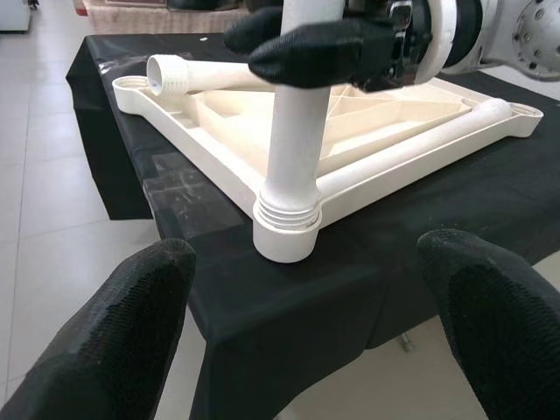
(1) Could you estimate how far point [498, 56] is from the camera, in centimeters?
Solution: Roughly 23.1 centimeters.
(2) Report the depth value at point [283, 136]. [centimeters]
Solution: Somewhere near 22.2 centimeters.
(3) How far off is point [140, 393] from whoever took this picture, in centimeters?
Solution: The camera is 6.6 centimeters from point [140, 393].
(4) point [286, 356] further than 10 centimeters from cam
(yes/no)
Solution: yes
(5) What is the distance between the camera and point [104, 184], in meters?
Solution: 0.971 meters, roughly.
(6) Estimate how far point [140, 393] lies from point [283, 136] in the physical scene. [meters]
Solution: Close to 0.177 meters.
